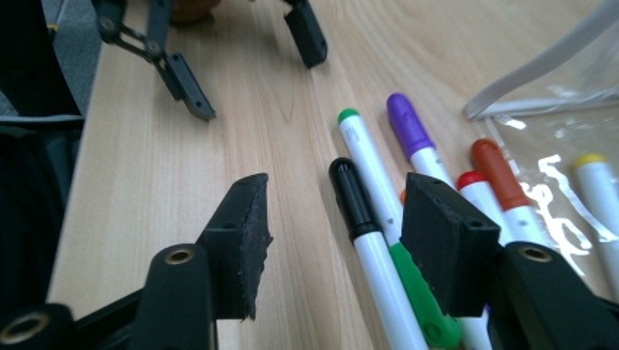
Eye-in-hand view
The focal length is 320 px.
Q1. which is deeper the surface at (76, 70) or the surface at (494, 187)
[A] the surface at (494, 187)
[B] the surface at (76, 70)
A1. B

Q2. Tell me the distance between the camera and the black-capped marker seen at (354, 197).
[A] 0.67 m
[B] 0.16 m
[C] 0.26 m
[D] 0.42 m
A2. B

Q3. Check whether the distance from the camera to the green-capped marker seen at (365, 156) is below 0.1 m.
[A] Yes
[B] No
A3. B

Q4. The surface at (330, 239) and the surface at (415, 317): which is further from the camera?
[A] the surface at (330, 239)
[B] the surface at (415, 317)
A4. A

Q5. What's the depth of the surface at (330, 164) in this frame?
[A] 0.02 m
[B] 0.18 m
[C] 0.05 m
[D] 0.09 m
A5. B

